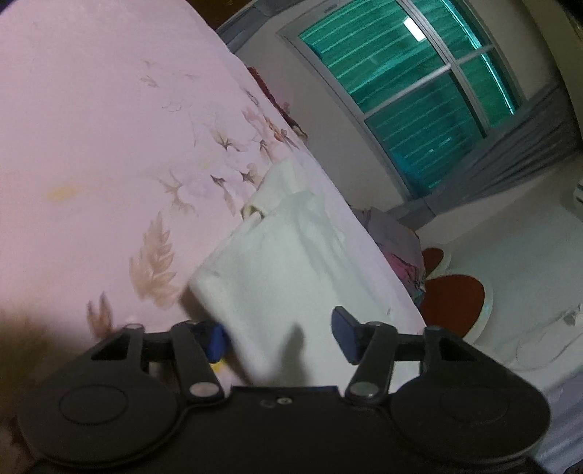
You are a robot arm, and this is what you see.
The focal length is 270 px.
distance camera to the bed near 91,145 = 4.3 inches
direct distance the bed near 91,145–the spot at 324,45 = 78.5 inches
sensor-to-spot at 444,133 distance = 65.8 inches
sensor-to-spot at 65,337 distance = 2.6 inches
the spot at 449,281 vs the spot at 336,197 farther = the spot at 449,281
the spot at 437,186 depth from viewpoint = 69.5 inches
